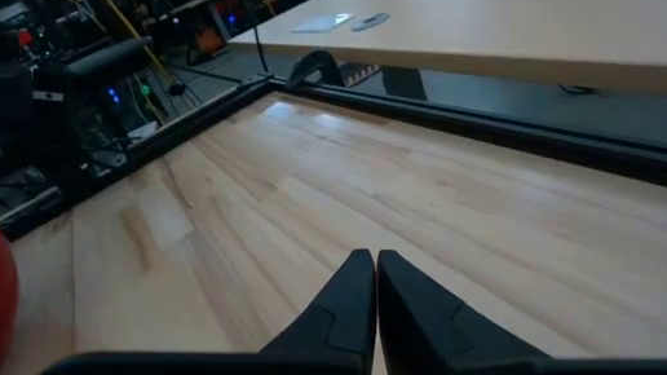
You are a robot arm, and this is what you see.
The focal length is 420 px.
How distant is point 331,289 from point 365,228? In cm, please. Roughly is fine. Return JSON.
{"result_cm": 27}
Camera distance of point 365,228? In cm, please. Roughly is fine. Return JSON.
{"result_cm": 35}
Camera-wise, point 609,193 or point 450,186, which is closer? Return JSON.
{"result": "point 609,193"}
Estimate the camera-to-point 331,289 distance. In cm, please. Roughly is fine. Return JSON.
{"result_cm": 8}
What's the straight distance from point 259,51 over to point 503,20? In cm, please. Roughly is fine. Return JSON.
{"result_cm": 64}
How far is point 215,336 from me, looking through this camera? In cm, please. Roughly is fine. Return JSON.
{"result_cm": 30}
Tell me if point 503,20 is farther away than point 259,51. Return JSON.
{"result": false}
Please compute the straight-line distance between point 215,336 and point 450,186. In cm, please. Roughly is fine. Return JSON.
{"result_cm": 22}
